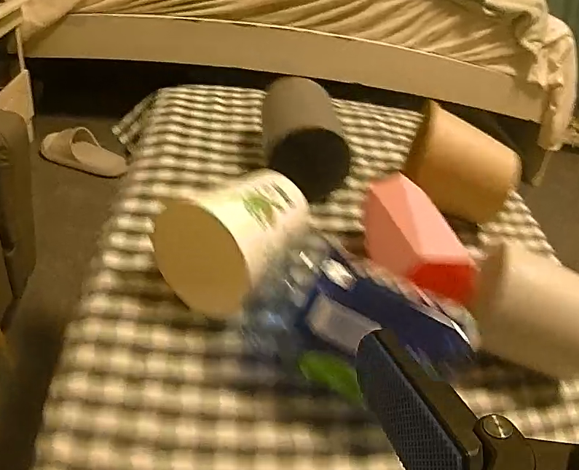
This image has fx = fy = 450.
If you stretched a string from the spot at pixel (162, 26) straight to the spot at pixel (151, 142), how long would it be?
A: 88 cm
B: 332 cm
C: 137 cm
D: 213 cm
A
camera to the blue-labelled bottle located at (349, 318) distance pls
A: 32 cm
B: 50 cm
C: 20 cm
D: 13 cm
C
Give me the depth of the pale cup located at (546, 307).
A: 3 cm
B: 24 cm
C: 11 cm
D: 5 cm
B
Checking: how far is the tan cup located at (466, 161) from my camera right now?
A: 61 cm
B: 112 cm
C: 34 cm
C
